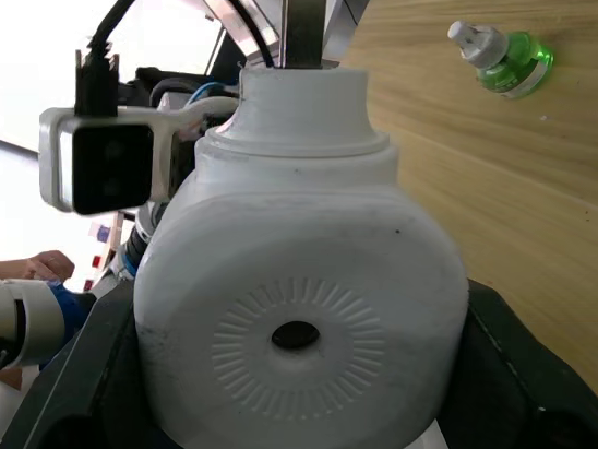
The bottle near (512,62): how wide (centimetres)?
4.1 centimetres
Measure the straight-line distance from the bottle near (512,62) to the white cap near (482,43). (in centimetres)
2.8 centimetres
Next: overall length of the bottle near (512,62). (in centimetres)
6.3 centimetres
